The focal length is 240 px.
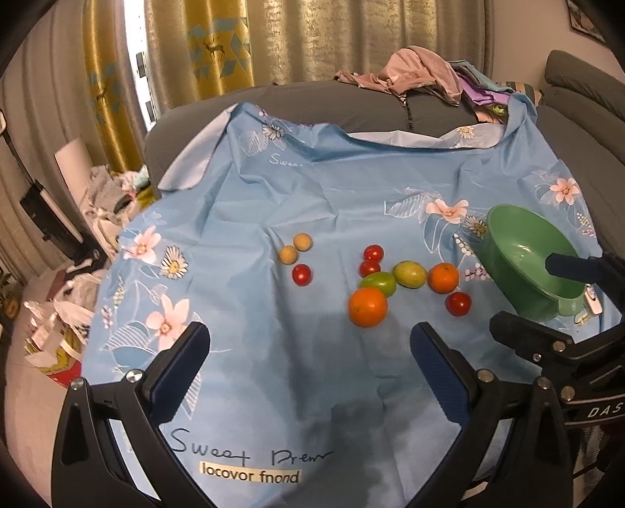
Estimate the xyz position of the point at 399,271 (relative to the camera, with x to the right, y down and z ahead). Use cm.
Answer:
(11.1, 2.3, 29.5)

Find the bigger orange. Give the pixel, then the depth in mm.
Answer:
[368, 307], 248 mm

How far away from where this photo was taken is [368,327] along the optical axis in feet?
0.833

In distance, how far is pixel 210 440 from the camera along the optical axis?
172 millimetres

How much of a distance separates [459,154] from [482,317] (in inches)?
21.45

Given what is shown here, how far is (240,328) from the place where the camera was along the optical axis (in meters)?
0.271

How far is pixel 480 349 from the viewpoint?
208 mm

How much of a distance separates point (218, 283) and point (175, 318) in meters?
0.080

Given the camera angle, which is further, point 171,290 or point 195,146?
point 195,146

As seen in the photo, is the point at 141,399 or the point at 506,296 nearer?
the point at 141,399

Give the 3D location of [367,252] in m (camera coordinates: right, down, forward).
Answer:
(0.076, -0.002, 0.329)

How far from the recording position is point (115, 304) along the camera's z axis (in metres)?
0.290

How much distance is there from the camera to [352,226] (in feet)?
1.249

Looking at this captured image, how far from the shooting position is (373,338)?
0.257 m

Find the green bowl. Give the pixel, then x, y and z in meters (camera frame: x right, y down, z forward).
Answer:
(504, 234), at (0.346, -0.036, 0.331)

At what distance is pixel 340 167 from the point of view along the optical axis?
556mm

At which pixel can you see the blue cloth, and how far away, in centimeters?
(312,203), 40.4 centimeters

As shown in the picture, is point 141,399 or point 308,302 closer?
point 141,399

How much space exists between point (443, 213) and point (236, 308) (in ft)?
1.220

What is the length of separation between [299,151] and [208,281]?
1.331ft
